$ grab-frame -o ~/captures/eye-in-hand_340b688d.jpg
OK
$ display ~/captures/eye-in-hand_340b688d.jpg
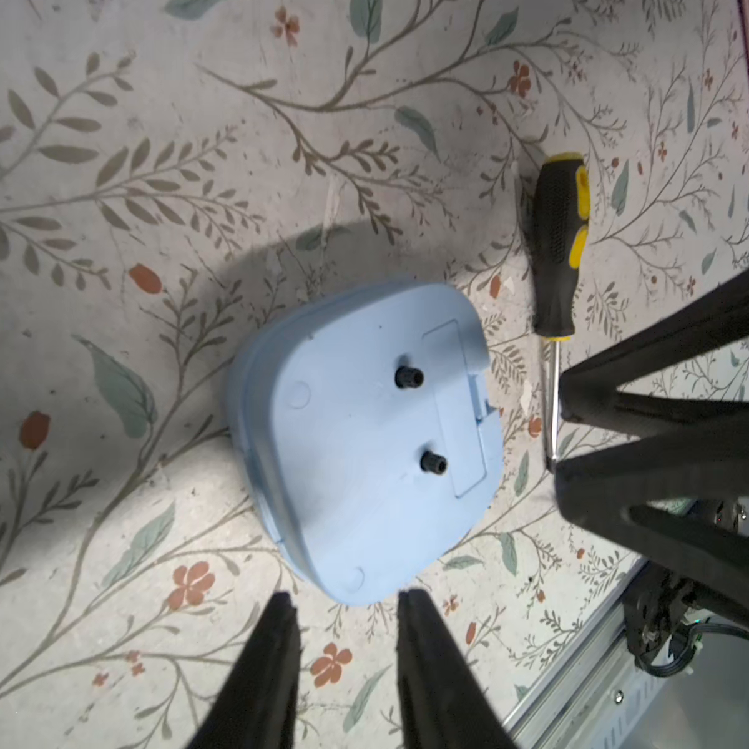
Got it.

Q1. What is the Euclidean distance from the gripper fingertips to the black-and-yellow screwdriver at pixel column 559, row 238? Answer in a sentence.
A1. From the fingertips, the distance to the black-and-yellow screwdriver at pixel column 559, row 238 comes to 183 millimetres.

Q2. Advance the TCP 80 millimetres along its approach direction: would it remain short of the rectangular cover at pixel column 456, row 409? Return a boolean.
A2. False

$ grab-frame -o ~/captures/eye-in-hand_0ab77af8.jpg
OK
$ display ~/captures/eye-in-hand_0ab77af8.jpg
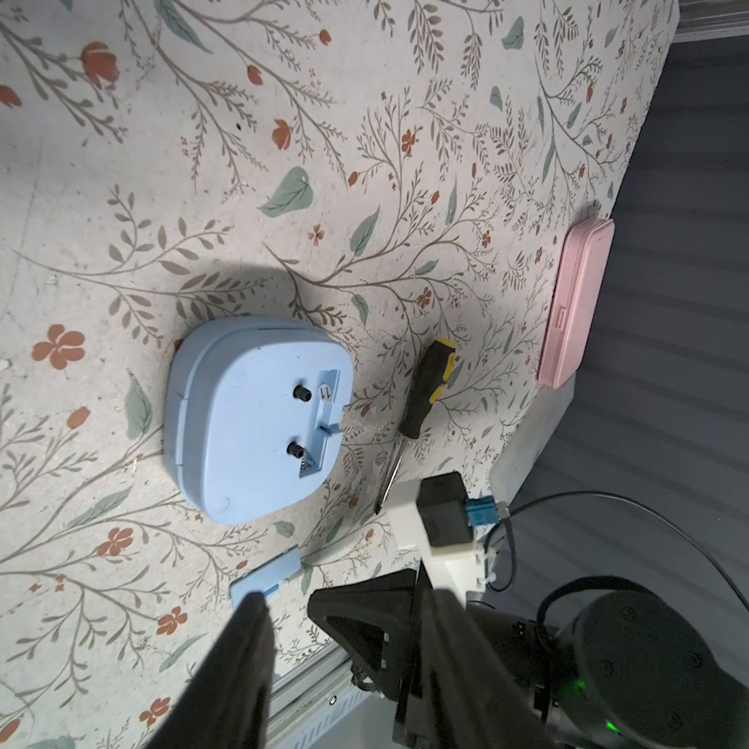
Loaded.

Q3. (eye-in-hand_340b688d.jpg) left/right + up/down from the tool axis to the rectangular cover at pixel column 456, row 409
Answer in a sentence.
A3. The lateral and vertical move bringing the gripper in line with the rectangular cover at pixel column 456, row 409 is 39 millimetres right and 14 millimetres up.

